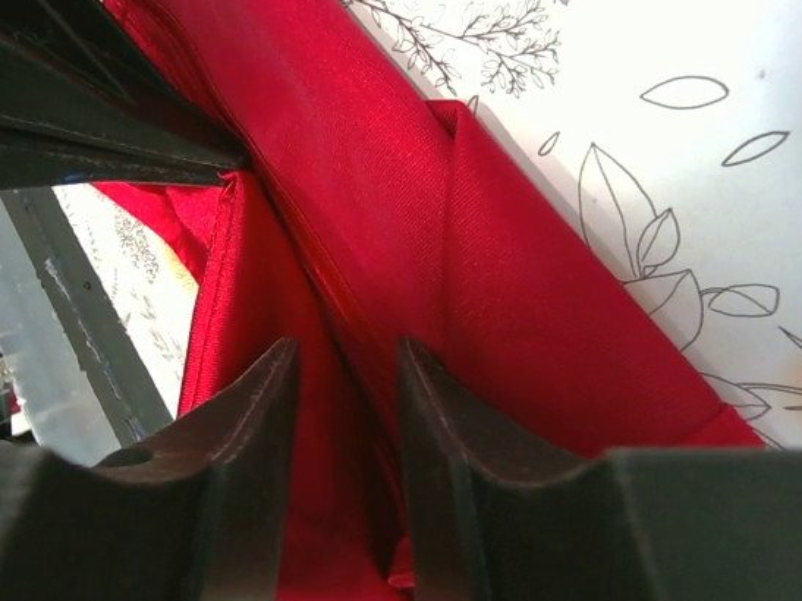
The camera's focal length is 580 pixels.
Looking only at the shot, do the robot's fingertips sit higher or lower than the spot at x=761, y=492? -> Higher
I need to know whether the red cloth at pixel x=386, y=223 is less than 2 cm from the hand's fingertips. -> Nope
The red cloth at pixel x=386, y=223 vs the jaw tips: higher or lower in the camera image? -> Higher
